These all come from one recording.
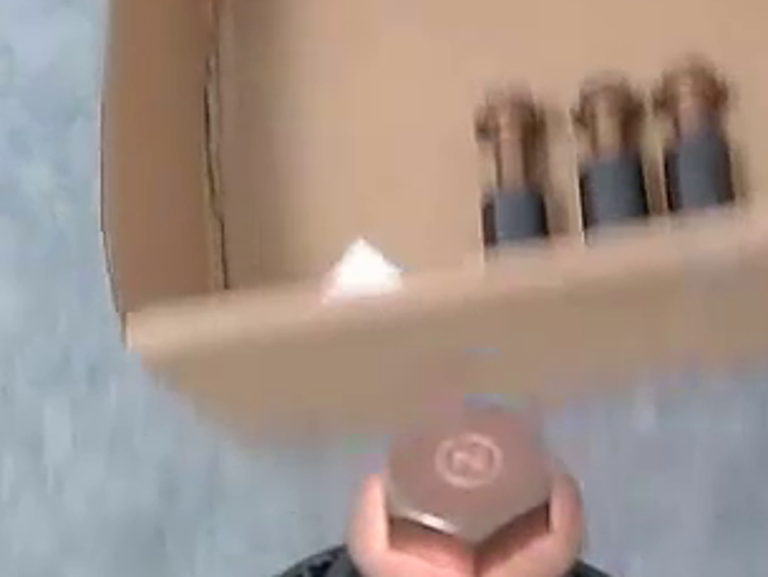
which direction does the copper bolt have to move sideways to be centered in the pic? Left.
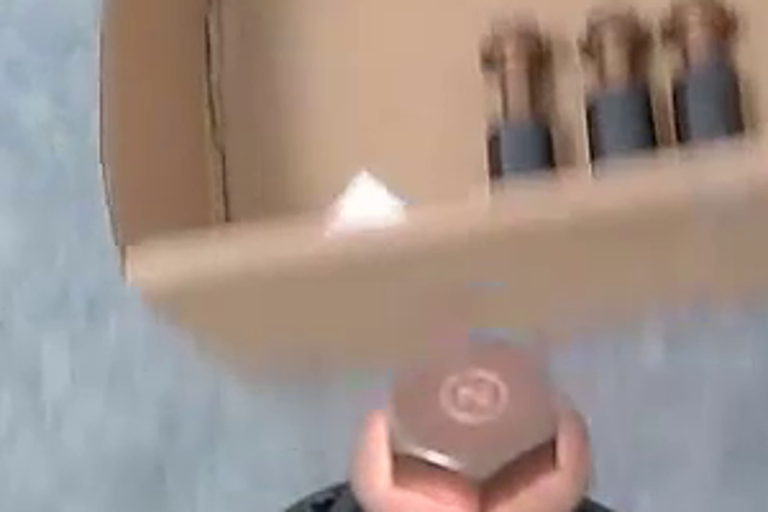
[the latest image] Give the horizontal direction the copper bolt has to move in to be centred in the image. Left.
